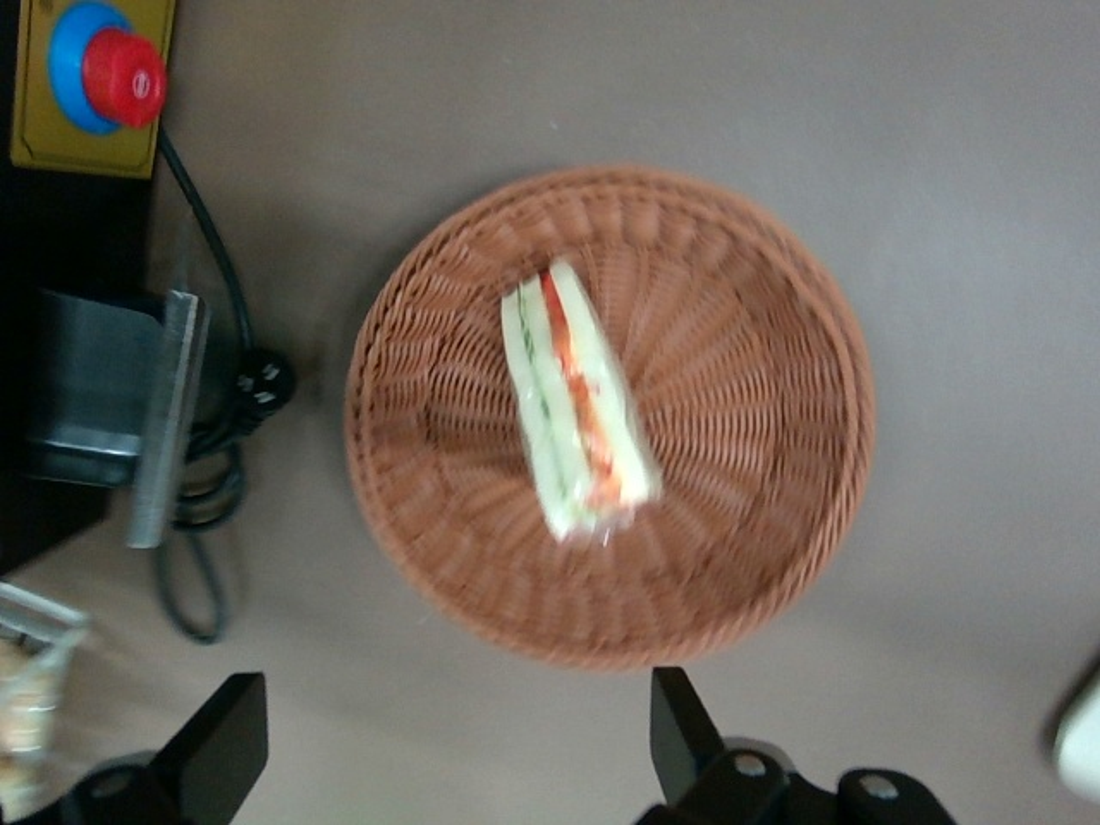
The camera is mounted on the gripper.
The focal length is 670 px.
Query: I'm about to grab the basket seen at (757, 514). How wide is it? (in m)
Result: About 0.290m.
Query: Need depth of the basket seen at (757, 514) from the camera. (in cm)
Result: Estimated at 41.4cm.
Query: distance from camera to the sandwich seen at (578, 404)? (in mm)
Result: Roughly 328mm from the viewpoint.
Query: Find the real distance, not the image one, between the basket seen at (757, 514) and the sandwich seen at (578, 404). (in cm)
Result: Looks like 15.7cm.
